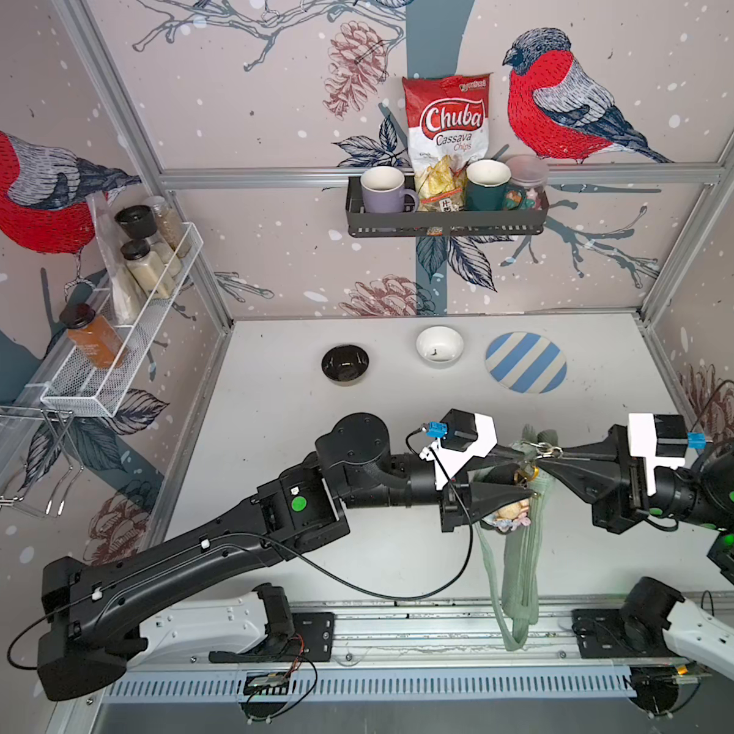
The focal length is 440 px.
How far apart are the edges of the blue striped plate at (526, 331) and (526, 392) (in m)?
0.181
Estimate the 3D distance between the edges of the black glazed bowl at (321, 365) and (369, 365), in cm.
11.5
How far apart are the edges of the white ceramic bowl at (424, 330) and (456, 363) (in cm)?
11.9
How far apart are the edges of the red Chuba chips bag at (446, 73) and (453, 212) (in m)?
0.237
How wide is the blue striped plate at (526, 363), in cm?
20.7
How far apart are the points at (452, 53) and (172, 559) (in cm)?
89.1
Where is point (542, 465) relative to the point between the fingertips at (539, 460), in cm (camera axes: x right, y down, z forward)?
0.3, 0.4, -0.3
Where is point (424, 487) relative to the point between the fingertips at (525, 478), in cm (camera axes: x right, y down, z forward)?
-11.5, 0.0, -3.3
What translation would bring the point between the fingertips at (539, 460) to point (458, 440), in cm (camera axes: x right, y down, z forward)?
-9.6, -3.7, -7.4
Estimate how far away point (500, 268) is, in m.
1.202
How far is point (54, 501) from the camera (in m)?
0.626
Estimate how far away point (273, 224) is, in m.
1.069
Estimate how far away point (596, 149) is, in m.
0.945
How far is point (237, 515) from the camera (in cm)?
45.2
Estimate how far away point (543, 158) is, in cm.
96.4
